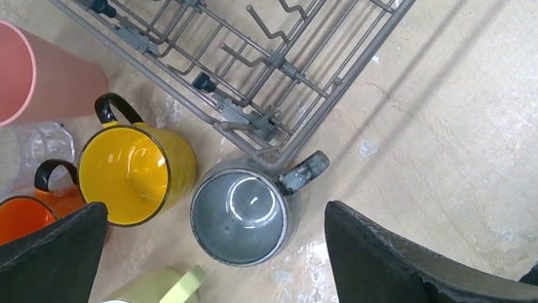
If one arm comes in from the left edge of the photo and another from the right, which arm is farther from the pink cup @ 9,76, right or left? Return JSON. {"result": "right"}
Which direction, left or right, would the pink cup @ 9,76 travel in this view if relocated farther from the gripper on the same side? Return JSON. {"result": "left"}
